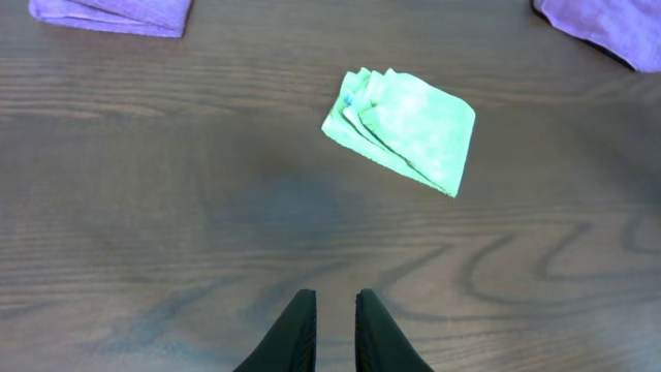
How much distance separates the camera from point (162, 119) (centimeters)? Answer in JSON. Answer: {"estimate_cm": 35.2}
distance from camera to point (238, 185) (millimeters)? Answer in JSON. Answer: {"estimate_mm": 337}
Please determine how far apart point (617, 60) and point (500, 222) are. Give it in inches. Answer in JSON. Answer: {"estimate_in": 17.0}
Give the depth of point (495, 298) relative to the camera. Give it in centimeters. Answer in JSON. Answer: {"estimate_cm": 33.9}
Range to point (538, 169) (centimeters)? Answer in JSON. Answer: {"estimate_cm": 42.4}
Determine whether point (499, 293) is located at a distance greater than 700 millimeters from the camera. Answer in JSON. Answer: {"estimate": false}
